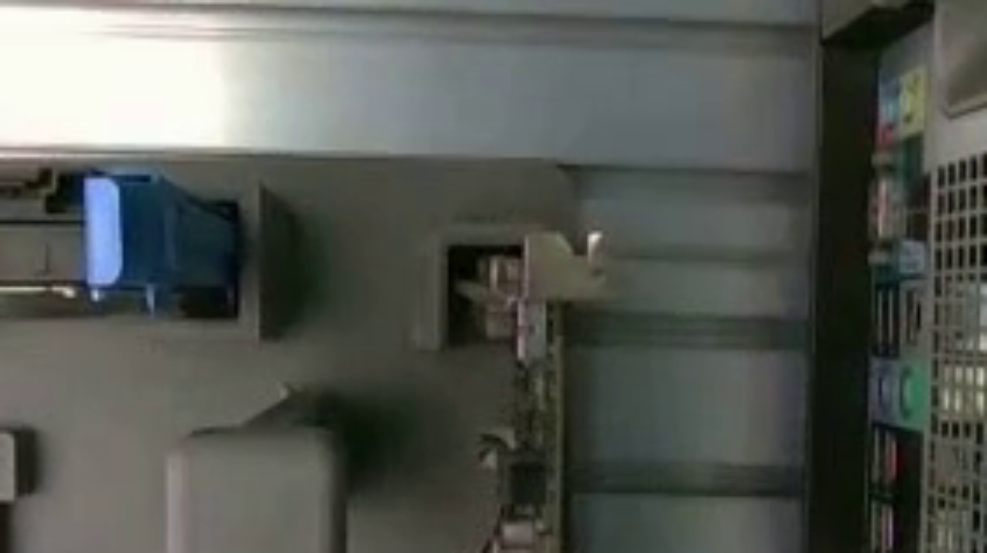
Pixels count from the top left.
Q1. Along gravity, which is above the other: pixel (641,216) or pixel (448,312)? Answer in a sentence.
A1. Pixel (448,312) is higher.

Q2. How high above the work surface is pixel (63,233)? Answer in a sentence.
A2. It's 154 millimeters up.

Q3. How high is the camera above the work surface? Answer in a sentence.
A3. The camera is at 370 millimeters.

